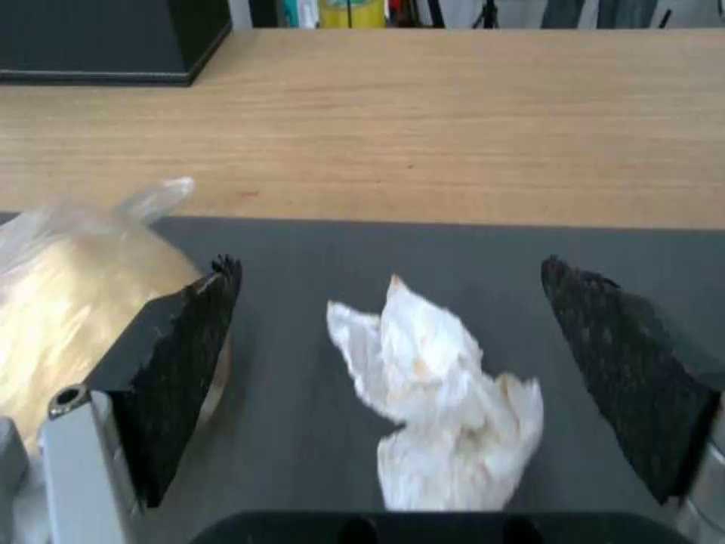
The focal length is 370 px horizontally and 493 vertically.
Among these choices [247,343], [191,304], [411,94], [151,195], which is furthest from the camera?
[411,94]

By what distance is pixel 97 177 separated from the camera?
27.4 cm

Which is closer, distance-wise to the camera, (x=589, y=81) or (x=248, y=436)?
(x=248, y=436)

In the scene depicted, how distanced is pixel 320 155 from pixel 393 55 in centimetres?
18.1

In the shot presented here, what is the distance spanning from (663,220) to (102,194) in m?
0.40

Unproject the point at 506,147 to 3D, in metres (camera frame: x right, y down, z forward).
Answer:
(0.120, -0.077, 0.309)

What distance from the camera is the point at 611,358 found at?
0.314ft

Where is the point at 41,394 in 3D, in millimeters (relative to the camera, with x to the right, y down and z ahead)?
(-115, 33, 130)

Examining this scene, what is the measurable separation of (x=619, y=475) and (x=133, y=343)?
0.17 meters

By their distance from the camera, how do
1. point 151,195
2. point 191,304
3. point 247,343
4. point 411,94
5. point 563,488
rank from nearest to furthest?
point 191,304 < point 563,488 < point 247,343 < point 151,195 < point 411,94

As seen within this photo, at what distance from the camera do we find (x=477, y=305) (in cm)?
19.0

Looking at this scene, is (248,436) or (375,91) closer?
(248,436)

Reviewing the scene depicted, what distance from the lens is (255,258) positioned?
21.8 centimetres

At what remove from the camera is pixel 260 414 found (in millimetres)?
167

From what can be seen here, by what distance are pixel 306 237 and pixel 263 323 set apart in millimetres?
52

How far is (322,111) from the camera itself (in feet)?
1.11

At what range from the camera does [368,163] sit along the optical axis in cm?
28.9

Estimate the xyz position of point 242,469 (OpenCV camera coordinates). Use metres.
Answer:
(-0.051, 0.062, 0.153)

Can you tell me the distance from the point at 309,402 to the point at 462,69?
33.8cm

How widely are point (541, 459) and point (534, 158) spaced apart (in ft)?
0.69

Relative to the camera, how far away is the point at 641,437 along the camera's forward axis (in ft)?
0.28

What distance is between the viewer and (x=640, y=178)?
11.22 inches
